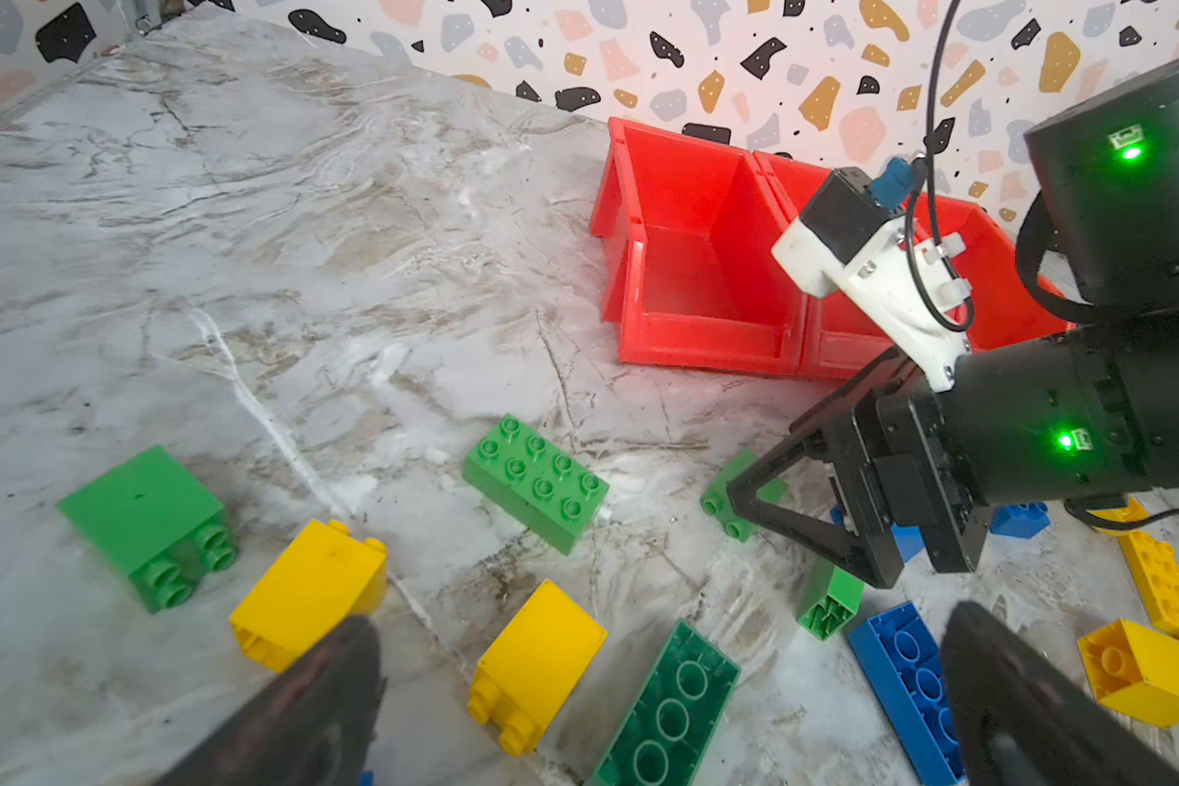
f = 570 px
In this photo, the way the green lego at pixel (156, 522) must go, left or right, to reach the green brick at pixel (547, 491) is right.
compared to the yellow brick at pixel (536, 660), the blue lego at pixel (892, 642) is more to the right in this shot.
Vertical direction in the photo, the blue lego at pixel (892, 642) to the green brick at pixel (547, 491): up.
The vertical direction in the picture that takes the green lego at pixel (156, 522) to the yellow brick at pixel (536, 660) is down.
